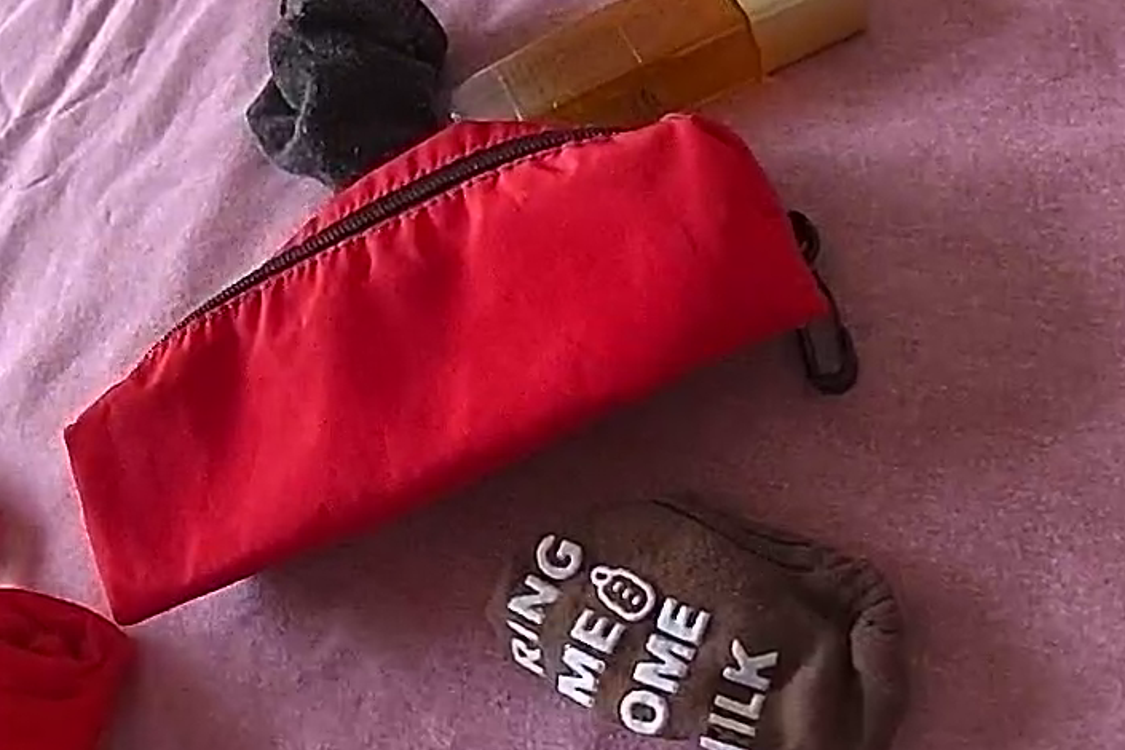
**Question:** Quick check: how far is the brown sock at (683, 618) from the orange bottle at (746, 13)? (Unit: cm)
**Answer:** approx 15.6cm

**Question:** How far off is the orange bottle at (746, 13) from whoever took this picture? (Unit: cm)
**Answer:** The orange bottle at (746, 13) sits about 22.2cm away.

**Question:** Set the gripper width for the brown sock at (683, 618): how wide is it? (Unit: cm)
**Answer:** I'd put it at 4.9cm.

